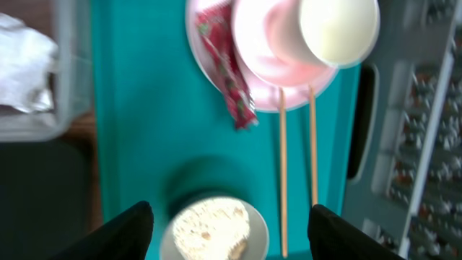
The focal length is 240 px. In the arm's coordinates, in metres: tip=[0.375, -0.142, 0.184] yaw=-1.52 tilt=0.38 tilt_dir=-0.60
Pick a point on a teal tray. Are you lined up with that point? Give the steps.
Teal tray: pixel (175, 152)
Going straight down, the gripper lands at: (193, 134)
Gap right in the picture ≈ -0.020 m
Gap up in the picture ≈ -0.021 m
Picture right, in the arm's axes = (cos(yaw), sin(yaw)) = (cos(-1.52), sin(-1.52)) = (0.051, -0.999)
Picture up, in the arm's axes = (-sin(yaw), cos(yaw)) = (0.999, 0.051)
Move = gap right * picture right + gap up * picture up = -0.020 * (0.051, -0.999) + (-0.021) * (0.999, 0.051) = (-0.022, 0.019) m
Goal = tip + move = (0.375, -0.142) + (-0.022, 0.019) = (0.353, -0.123) m
Distance to move = sqrt((-0.022)^2 + 0.019^2) = 0.029 m
Lined up (within 0.02 m)? 0.029 >= 0.02, so no
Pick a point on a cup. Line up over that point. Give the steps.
Cup: pixel (323, 32)
Going straight down, the gripper lands at: (193, 134)
Gap right in the picture ≈ 0.099 m
Gap up in the picture ≈ 0.098 m
Picture right, in the arm's axes = (cos(yaw), sin(yaw)) = (cos(-1.52), sin(-1.52)) = (0.051, -0.999)
Picture up, in the arm's axes = (-sin(yaw), cos(yaw)) = (0.999, 0.051)
Move = gap right * picture right + gap up * picture up = 0.099 * (0.051, -0.999) + 0.098 * (0.999, 0.051) = (0.103, -0.094) m
Goal = tip + move = (0.375, -0.142) + (0.103, -0.094) = (0.478, -0.236) m
Distance to move = sqrt(0.103^2 + (-0.094)^2) = 0.139 m
Lined up to begin with (within 0.02 m)? 0.139 >= 0.02, so no
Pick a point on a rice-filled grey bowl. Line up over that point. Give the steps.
Rice-filled grey bowl: pixel (262, 237)
Going straight down, the gripper lands at: (193, 134)
Gap right in the picture ≈ 0.077 m
Gap up in the picture ≈ -0.120 m
Picture right, in the arm's axes = (cos(yaw), sin(yaw)) = (cos(-1.52), sin(-1.52)) = (0.051, -0.999)
Picture up, in the arm's axes = (-sin(yaw), cos(yaw)) = (0.999, 0.051)
Move = gap right * picture right + gap up * picture up = 0.077 * (0.051, -0.999) + (-0.120) * (0.999, 0.051) = (-0.116, -0.083) m
Goal = tip + move = (0.375, -0.142) + (-0.116, -0.083) = (0.259, -0.225) m
Distance to move = sqrt((-0.116)^2 + (-0.083)^2) = 0.143 m
Lined up to begin with (within 0.02 m)? 0.143 >= 0.02, so no
